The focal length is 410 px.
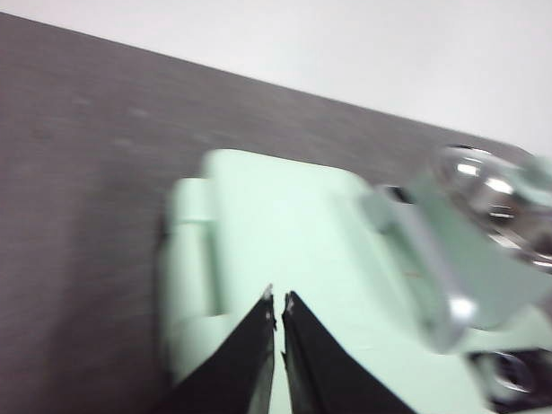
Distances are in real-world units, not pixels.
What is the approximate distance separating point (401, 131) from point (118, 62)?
0.518 metres

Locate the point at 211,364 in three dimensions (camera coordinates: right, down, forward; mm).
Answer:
(-13, 32, 82)

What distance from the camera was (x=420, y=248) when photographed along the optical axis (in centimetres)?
28.7

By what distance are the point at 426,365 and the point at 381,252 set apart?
0.092 metres

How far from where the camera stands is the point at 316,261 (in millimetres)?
291

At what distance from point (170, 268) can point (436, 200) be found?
0.218 metres

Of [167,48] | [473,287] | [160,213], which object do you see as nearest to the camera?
[473,287]

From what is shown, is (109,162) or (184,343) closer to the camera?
(184,343)

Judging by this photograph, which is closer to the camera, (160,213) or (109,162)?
(160,213)

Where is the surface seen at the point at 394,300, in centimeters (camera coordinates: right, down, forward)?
(8.4, 6.6, 28.8)

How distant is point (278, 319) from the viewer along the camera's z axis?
243 mm

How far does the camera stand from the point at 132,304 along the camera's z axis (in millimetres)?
311

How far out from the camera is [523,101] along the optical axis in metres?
0.920

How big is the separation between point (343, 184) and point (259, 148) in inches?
7.64

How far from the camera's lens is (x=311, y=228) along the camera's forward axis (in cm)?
31.8

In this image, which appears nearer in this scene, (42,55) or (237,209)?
(237,209)

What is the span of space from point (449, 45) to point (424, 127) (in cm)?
16.7

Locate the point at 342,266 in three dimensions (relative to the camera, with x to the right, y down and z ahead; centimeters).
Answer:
(4.8, 4.3, 29.6)

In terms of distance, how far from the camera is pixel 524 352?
1.122 ft

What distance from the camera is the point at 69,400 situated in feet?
0.818

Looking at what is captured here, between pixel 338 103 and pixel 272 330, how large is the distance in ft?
2.395

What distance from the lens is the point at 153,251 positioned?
356 mm

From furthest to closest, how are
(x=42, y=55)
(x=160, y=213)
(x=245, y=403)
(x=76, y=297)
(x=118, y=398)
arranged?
(x=42, y=55)
(x=160, y=213)
(x=76, y=297)
(x=118, y=398)
(x=245, y=403)
